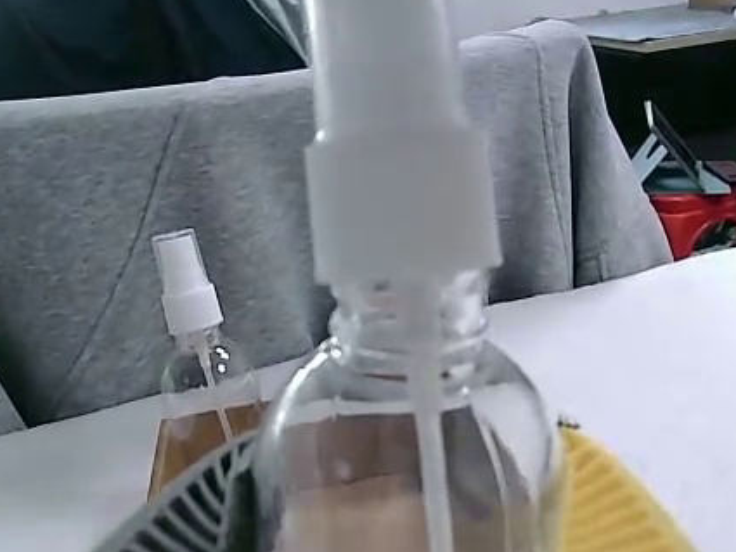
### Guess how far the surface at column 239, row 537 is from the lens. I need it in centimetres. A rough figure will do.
10 centimetres.

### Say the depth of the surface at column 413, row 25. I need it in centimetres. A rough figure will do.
9 centimetres.

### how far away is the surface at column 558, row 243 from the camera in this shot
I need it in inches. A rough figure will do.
22 inches.

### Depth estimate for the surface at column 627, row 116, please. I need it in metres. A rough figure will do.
1.87 metres.

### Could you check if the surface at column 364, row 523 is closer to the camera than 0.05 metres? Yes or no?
No.

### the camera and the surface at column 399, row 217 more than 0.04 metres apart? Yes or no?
Yes.

